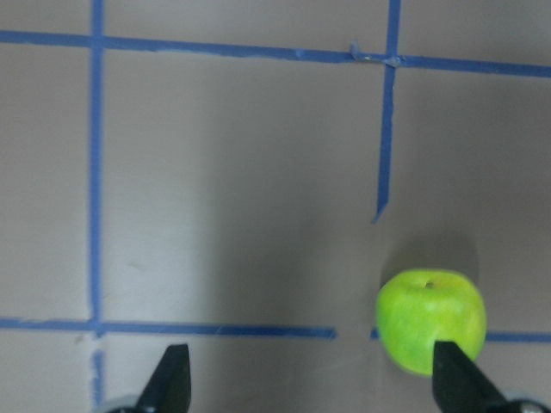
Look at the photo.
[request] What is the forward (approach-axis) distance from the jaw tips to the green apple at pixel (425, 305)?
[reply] 12.7 cm.
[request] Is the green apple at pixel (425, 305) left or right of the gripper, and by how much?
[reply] Right: 9.4 cm.
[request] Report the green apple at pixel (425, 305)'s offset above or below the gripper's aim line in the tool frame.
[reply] Down: 2.8 cm.
